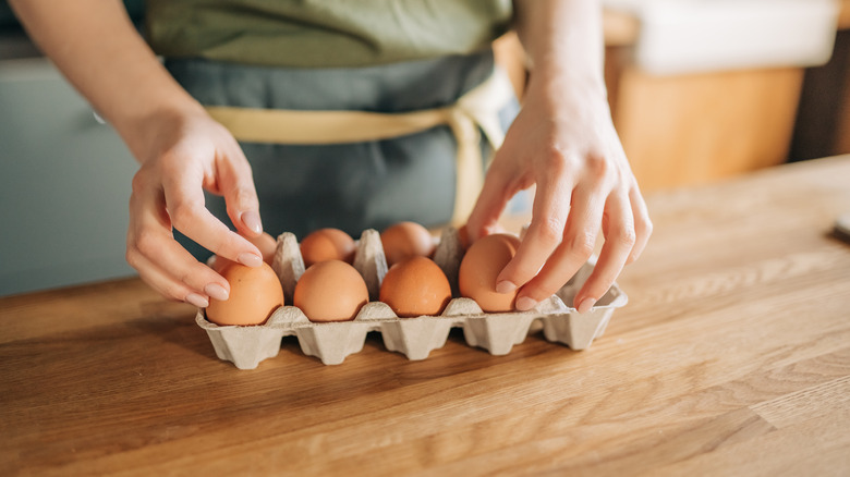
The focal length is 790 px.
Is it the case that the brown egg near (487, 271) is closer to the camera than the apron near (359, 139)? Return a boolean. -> true
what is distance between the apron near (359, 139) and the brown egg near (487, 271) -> 0.228 meters
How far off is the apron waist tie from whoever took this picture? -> 0.645 meters
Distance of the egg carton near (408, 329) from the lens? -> 0.457 meters
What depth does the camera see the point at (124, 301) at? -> 0.533 meters
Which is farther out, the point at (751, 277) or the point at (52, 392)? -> the point at (751, 277)
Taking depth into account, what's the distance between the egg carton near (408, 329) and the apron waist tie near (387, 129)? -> 0.236 meters
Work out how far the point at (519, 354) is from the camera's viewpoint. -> 0.477 meters
